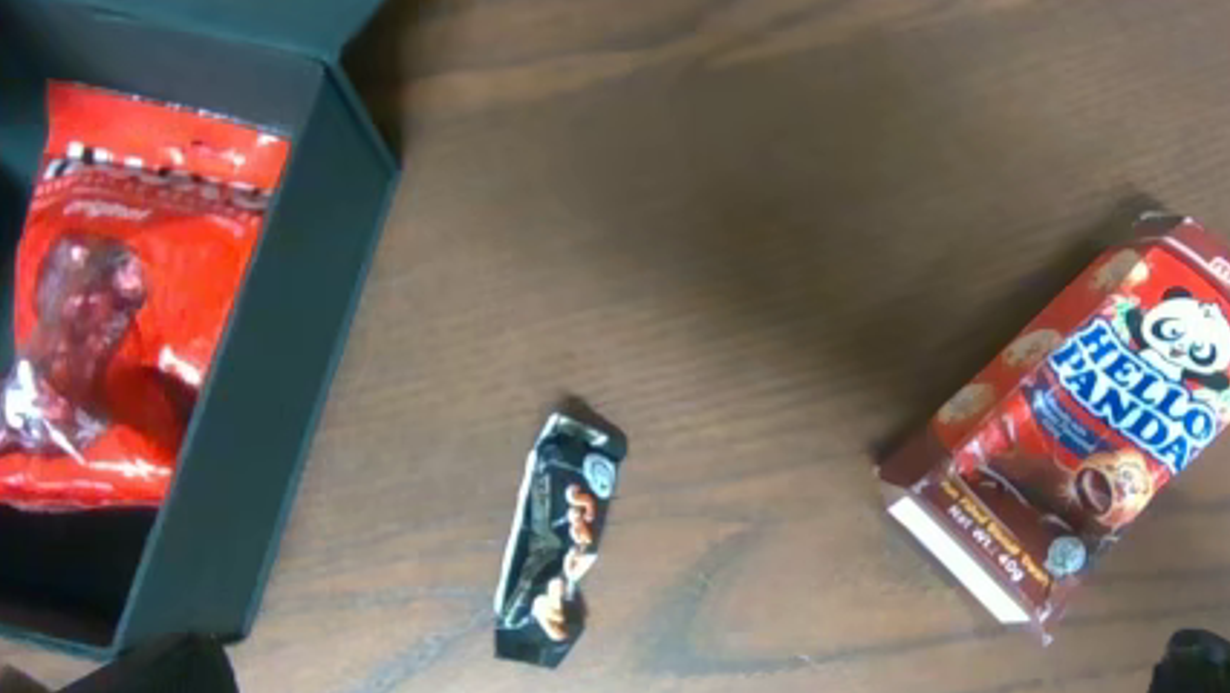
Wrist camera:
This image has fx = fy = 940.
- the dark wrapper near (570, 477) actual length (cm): 8
